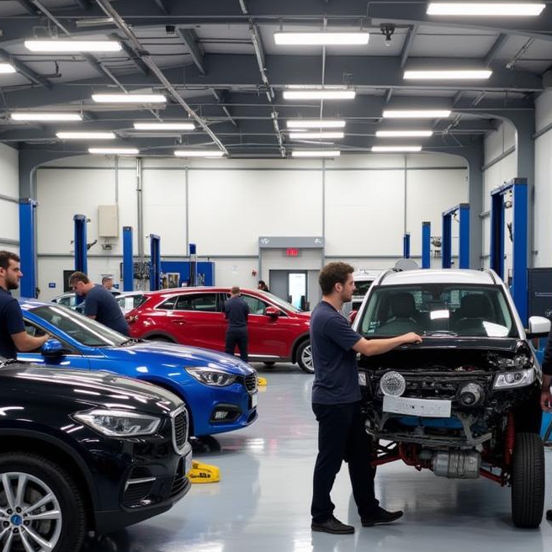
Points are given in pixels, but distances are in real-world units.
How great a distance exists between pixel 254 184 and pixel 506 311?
2294 centimetres

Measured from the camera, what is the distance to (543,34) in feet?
45.6

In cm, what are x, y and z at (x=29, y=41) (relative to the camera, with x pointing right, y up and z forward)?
(-387, 366, 1388)

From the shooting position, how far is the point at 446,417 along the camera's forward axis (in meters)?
5.40

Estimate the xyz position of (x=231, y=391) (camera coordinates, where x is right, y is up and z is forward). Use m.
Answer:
(-0.40, -1.05, 7.78)

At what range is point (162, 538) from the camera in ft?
17.6

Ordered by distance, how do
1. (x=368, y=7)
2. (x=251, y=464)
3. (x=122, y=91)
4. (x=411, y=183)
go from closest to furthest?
1. (x=251, y=464)
2. (x=368, y=7)
3. (x=122, y=91)
4. (x=411, y=183)

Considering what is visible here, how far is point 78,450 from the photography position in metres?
4.45

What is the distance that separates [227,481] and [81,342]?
1739mm

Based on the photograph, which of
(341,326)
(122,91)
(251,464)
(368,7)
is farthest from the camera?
(122,91)

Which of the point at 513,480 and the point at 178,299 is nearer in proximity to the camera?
the point at 513,480

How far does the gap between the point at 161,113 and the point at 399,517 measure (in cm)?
1842

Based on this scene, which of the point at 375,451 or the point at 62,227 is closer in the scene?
the point at 375,451

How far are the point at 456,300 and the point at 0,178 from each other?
22747 millimetres

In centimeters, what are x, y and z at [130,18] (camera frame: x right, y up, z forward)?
(-230, 406, 1395)

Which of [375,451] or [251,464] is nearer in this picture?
[375,451]

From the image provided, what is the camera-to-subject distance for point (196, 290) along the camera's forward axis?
15.3 meters

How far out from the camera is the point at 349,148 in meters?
25.0

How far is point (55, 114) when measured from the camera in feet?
68.5

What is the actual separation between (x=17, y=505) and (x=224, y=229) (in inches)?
970

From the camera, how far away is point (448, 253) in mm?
16417

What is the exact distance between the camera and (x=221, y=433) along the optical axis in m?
8.60

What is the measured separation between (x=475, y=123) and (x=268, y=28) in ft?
32.3
